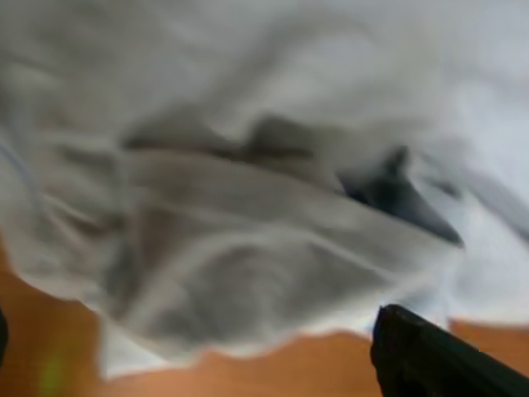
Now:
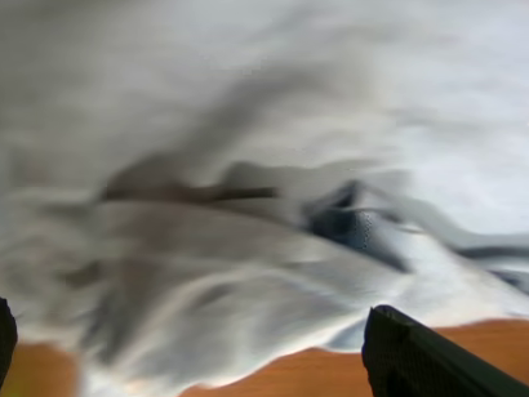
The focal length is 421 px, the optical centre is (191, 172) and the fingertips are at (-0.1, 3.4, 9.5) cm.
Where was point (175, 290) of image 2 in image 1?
[193, 245]
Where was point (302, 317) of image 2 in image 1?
[334, 289]
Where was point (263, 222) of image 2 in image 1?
[291, 179]
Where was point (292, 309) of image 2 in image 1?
[323, 279]
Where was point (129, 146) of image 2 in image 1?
[154, 91]
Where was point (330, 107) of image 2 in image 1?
[372, 56]
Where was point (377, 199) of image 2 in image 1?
[427, 166]
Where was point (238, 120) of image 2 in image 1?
[266, 66]
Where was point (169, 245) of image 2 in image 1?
[189, 199]
